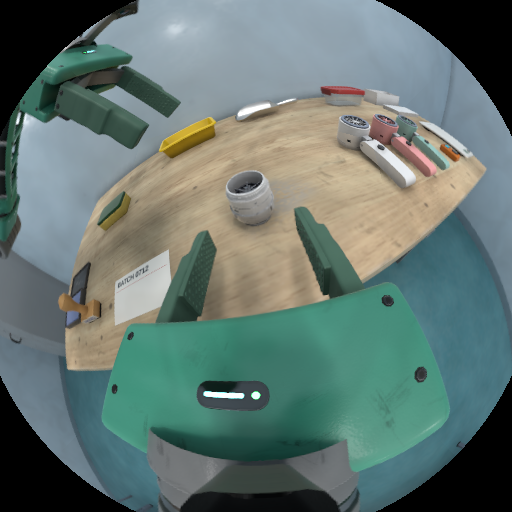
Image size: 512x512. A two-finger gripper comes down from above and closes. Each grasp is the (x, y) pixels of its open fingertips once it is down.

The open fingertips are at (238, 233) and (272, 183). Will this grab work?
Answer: Yes

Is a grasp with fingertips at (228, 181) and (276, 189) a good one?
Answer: No

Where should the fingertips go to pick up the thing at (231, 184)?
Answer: [[222, 215], [283, 194]]

